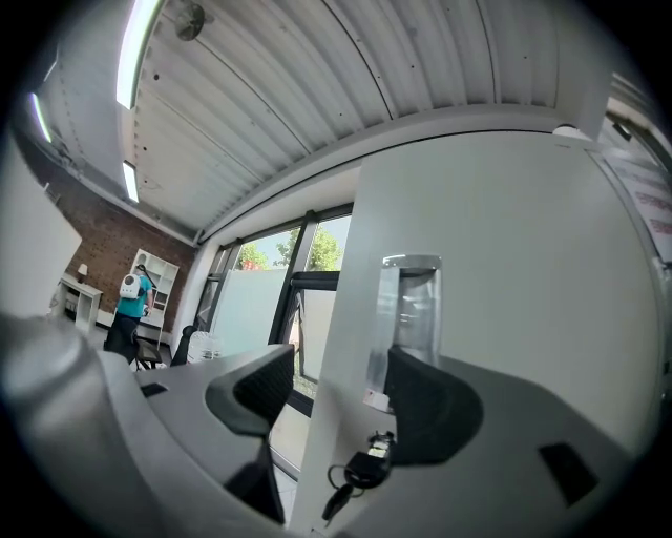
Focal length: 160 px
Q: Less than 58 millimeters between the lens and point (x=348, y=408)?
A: no
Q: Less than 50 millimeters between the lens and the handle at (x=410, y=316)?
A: no
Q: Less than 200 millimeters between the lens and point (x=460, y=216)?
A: yes
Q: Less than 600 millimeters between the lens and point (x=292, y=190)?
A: no
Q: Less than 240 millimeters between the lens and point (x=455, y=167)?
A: yes
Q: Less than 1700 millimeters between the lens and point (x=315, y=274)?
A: yes
